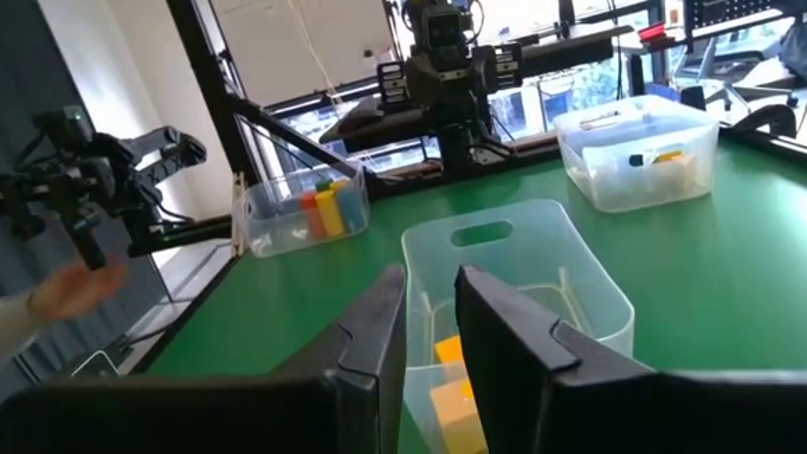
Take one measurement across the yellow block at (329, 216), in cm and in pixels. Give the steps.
Real size ~ 6.5 cm
Endpoints: (323, 192), (335, 235)
Size in the image = sqrt((335 - 323)**2 + (235 - 192)**2) = 45 px
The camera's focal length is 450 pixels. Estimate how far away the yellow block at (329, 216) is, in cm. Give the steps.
Depth = focal length * real size / size in the image = 450 * 6.5 / 45 = 65.0 cm
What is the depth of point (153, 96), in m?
3.061
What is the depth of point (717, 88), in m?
2.781
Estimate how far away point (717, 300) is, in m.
0.341
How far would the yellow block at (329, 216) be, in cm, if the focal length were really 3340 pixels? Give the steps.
Depth = focal length * real size / size in the image = 3340 * 6.5 / 45 = 482.4 cm
